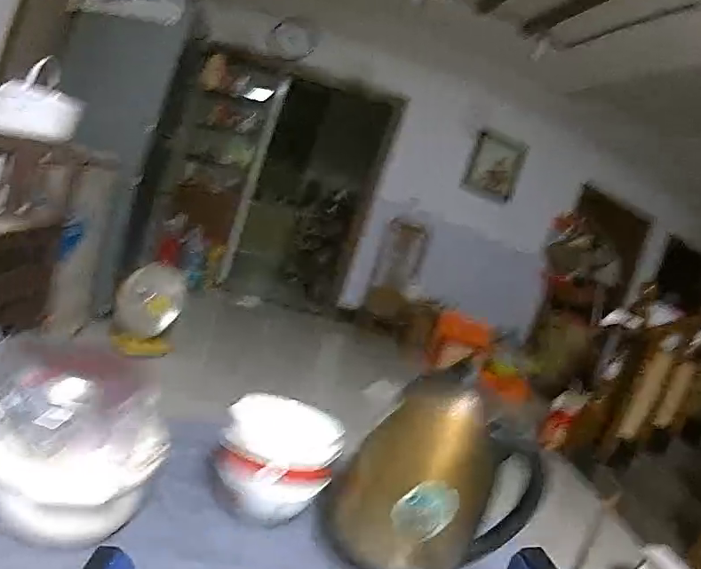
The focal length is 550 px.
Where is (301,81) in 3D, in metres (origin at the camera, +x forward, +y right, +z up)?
(4.675, -0.405, 1.854)

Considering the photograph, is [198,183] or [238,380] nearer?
[238,380]

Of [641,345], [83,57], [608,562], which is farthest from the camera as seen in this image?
[641,345]

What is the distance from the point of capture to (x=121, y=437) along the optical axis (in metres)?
0.396

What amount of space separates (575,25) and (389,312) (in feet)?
9.324

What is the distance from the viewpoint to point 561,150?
4.854 meters

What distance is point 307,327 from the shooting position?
4.133m

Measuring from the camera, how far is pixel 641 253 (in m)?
5.153

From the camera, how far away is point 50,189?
54.56 inches

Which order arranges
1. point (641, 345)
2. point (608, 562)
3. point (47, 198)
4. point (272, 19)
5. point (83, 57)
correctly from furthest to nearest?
point (272, 19)
point (641, 345)
point (83, 57)
point (608, 562)
point (47, 198)

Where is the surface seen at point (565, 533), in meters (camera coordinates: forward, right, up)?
(2.094, 0.976, -1.046)

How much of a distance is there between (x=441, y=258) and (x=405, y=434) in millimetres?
4473

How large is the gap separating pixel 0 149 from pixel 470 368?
1469 millimetres

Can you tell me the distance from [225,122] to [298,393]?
112.69 inches

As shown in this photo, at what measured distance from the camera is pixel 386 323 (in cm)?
473.1

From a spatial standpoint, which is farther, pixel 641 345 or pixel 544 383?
pixel 544 383

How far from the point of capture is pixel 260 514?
0.527m

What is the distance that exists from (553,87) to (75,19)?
3987 mm

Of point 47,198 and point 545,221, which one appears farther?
point 545,221

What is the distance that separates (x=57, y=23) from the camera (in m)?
2.346

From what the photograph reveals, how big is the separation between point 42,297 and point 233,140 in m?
4.047

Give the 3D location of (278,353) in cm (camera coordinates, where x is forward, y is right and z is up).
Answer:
(328.4, -43.7, -41.9)

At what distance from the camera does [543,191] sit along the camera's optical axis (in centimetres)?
492.1
